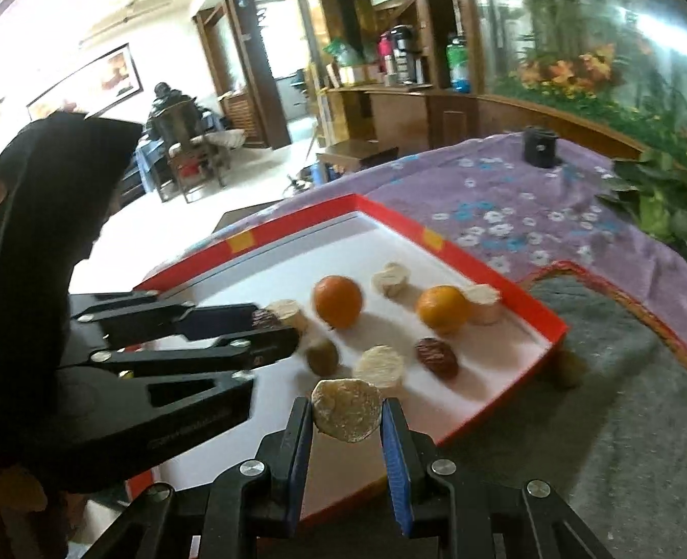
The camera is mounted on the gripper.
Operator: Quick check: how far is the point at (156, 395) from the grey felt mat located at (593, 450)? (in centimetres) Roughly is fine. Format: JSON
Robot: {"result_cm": 22}
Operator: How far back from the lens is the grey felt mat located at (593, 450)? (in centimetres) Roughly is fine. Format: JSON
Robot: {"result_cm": 12}
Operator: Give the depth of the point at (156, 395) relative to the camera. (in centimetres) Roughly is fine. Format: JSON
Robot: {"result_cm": 8}
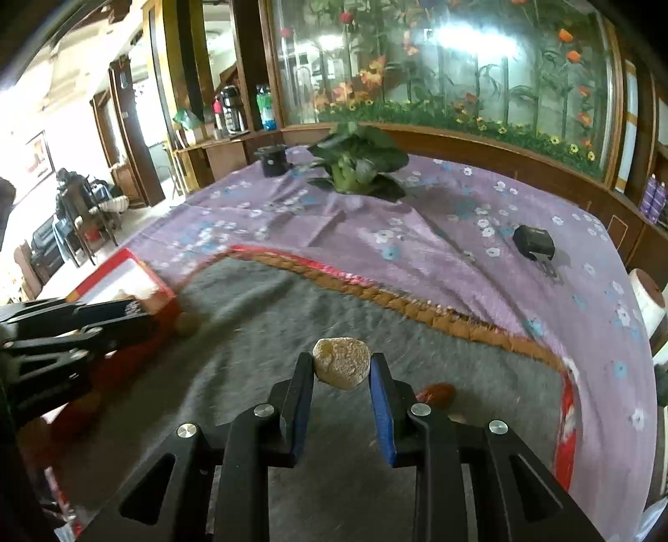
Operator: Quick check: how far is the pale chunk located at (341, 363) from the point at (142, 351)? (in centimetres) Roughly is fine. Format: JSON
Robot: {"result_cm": 19}
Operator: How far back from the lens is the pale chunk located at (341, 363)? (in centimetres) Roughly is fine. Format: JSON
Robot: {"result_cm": 12}
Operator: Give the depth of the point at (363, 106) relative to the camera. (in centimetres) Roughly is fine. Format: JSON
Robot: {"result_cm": 104}
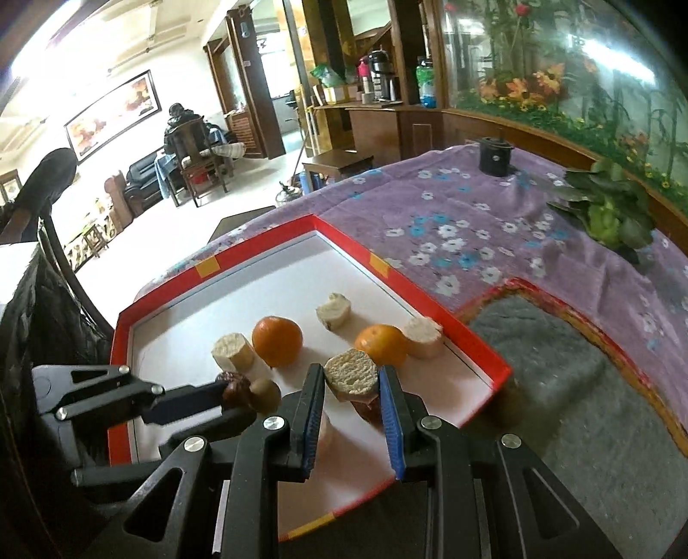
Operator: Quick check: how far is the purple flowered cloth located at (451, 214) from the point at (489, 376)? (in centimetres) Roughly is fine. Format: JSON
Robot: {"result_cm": 23}
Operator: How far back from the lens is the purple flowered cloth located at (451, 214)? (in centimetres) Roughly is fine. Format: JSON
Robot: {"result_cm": 30}
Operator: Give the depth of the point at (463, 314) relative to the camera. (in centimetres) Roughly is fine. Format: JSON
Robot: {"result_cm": 20}
